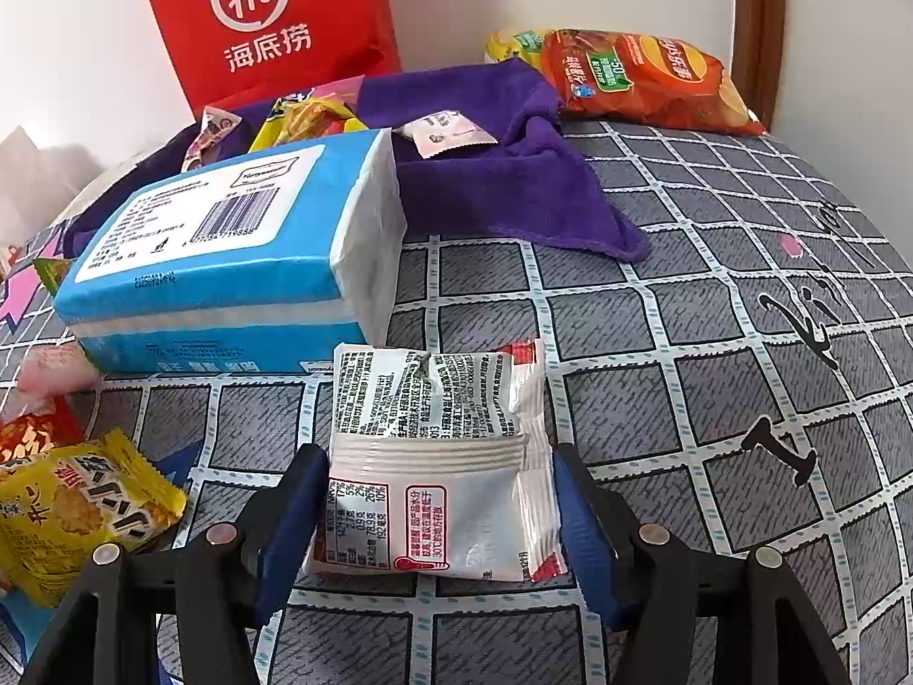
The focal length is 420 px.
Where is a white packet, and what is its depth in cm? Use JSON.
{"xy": [440, 453], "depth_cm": 10.0}
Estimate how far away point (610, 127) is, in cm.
26.4
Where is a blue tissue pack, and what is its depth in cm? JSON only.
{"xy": [259, 261], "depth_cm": 11.2}
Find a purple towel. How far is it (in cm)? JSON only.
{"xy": [531, 187], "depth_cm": 17.3}
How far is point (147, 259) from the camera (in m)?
0.125
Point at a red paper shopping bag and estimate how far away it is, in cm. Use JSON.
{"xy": [286, 15], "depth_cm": 28.2}
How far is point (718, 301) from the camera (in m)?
0.146
